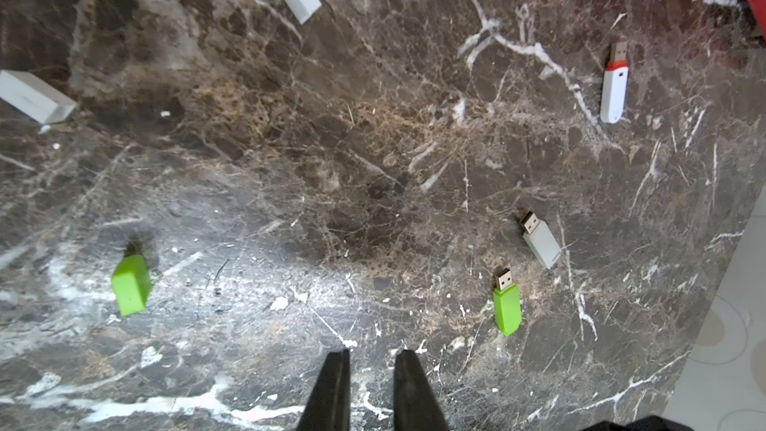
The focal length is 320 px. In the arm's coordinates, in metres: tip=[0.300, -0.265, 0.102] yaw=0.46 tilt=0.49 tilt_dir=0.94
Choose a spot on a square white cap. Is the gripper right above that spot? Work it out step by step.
Square white cap: pixel (31, 96)
Where the gripper would land: (298, 245)
Gap right in the image: about -0.087 m
Gap up in the image: about 0.073 m
Image right, in the arm's axes = (cos(yaw), sin(yaw)) = (cos(0.46), sin(0.46)) = (0.896, 0.444)
Image up, in the arm's axes = (-sin(yaw), cos(yaw)) = (-0.444, 0.896)
Move = gap right * image right + gap up * image up = -0.087 * (0.896, 0.444) + 0.073 * (-0.444, 0.896) = (-0.110, 0.027) m
Goal = tip + move = (0.300, -0.265) + (-0.110, 0.027) = (0.190, -0.238) m
Length of the move = sqrt((-0.110)^2 + 0.027^2) = 0.113 m
Lined up (within 0.02 m)? 0.113 >= 0.02, so no
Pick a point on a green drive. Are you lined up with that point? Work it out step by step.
Green drive: pixel (507, 306)
Where the gripper would land: (298, 245)
Gap right in the image: about 0.155 m
Gap up in the image: about -0.074 m
Image right, in the arm's axes = (cos(yaw), sin(yaw)) = (cos(0.46), sin(0.46)) = (0.896, 0.444)
Image up, in the arm's axes = (-sin(yaw), cos(yaw)) = (-0.444, 0.896)
Move = gap right * image right + gap up * image up = 0.155 * (0.896, 0.444) + (-0.074) * (-0.444, 0.896) = (0.172, 0.003) m
Goal = tip + move = (0.300, -0.265) + (0.172, 0.003) = (0.472, -0.262) m
Length of the move = sqrt(0.172^2 + 0.003^2) = 0.172 m
Lined up (within 0.02 m)? 0.172 >= 0.02, so no
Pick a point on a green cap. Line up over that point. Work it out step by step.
Green cap: pixel (131, 284)
Where the gripper would land: (298, 245)
Gap right in the image: about -0.071 m
Gap up in the image: about 0.005 m, after correcting for the viewing angle (in raw pixels, the point is below the landing spot)
Image right, in the arm's axes = (cos(yaw), sin(yaw)) = (cos(0.46), sin(0.46)) = (0.896, 0.444)
Image up, in the arm's axes = (-sin(yaw), cos(yaw)) = (-0.444, 0.896)
Move = gap right * image right + gap up * image up = -0.071 * (0.896, 0.444) + 0.005 * (-0.444, 0.896) = (-0.066, -0.027) m
Goal = tip + move = (0.300, -0.265) + (-0.066, -0.027) = (0.234, -0.292) m
Length of the move = sqrt((-0.066)^2 + (-0.027)^2) = 0.071 m
Lined up before moving (within 0.02 m)? 0.071 >= 0.02, so no
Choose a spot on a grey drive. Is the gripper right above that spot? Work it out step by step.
Grey drive: pixel (541, 242)
Where the gripper would land: (298, 245)
Gap right in the image: about 0.184 m
Gap up in the image: about -0.029 m
Image right, in the arm's axes = (cos(yaw), sin(yaw)) = (cos(0.46), sin(0.46)) = (0.896, 0.444)
Image up, in the arm's axes = (-sin(yaw), cos(yaw)) = (-0.444, 0.896)
Move = gap right * image right + gap up * image up = 0.184 * (0.896, 0.444) + (-0.029) * (-0.444, 0.896) = (0.178, 0.056) m
Goal = tip + move = (0.300, -0.265) + (0.178, 0.056) = (0.478, -0.209) m
Length of the move = sqrt(0.178^2 + 0.056^2) = 0.187 m
Lined up (within 0.02 m)? 0.187 >= 0.02, so no
